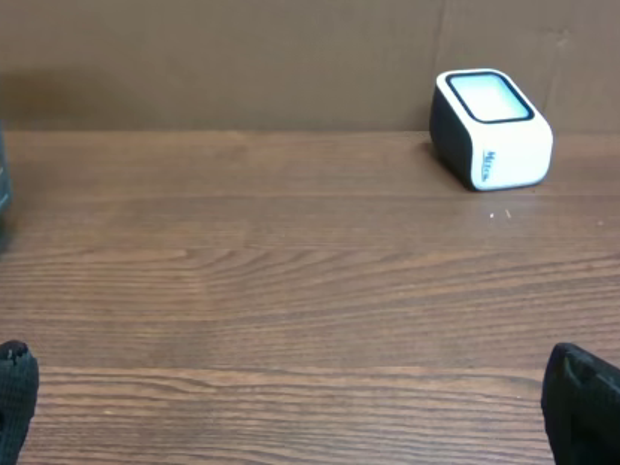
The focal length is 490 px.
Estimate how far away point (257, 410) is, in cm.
27.2
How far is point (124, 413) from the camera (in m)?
0.27
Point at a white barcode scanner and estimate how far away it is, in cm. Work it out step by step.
Location: (491, 134)
Edge pixels: (431, 129), (550, 129)
Apparent span = 550 − 431 = 119 px
True span ≈ 11.8 cm
Depth = focal length × true span ÷ apparent span = 490 × 11.8 ÷ 119 = 48.6 cm
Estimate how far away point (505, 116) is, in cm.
47.5
